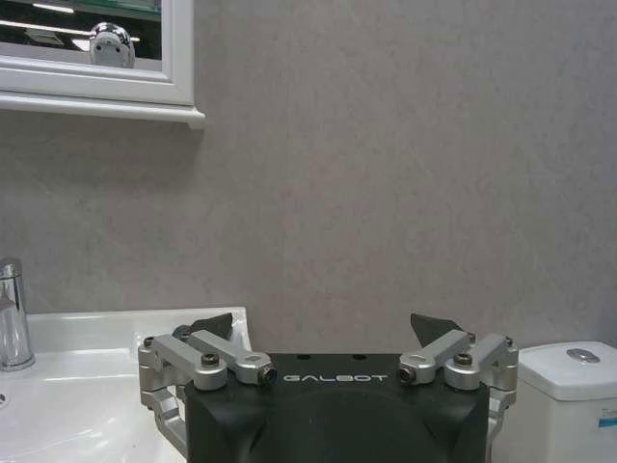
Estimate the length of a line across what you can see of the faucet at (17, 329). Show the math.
Physical size ≈ 19.1 cm
Edge pixels: (17, 258), (17, 369)
Size in pixels = 369 - 258 = 111 px
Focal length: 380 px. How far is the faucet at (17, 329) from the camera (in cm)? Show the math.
Depth = focal length * physical size / size in pixels = 380 * 19.1 / 111 = 65.4 cm
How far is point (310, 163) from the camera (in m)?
0.758
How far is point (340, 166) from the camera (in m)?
0.771
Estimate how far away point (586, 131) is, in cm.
88.1
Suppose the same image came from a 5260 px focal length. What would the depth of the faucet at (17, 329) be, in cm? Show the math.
Depth = focal length * physical size / size in pixels = 5260 * 19.1 / 111 = 905.1 cm
